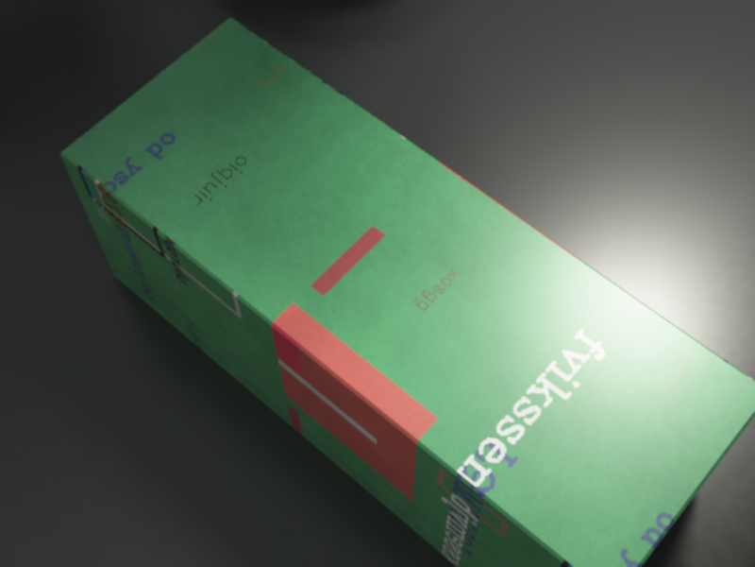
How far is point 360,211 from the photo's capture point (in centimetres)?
29.8

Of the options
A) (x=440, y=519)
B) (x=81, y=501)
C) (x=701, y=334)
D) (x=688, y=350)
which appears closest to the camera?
(x=688, y=350)

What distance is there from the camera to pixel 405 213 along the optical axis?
0.298 m

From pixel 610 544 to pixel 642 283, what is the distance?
0.454ft

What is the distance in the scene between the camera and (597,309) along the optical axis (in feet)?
0.926

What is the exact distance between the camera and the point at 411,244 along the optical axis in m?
0.293

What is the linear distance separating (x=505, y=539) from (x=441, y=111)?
19.0 cm

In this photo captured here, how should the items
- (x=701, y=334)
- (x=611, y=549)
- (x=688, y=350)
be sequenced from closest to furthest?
(x=611, y=549)
(x=688, y=350)
(x=701, y=334)

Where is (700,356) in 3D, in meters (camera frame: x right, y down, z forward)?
(0.083, 0.019, 0.275)

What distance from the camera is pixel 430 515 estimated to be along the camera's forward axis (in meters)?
0.302

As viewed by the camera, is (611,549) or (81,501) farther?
(81,501)

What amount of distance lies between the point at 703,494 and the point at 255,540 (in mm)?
140

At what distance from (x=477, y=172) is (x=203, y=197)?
12.7 centimetres

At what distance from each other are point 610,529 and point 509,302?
0.064 meters

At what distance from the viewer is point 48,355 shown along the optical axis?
0.358 metres

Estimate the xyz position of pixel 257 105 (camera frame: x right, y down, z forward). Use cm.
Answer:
(-3.6, -5.3, 31.7)

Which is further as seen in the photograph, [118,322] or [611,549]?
[118,322]

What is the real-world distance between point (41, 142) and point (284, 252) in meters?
0.156

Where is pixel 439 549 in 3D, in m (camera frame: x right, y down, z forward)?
(0.019, 0.080, 0.322)

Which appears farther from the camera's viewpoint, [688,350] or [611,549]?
[688,350]

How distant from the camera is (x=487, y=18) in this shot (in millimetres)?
430

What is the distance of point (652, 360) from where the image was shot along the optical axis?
275 millimetres

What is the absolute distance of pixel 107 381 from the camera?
0.353 metres
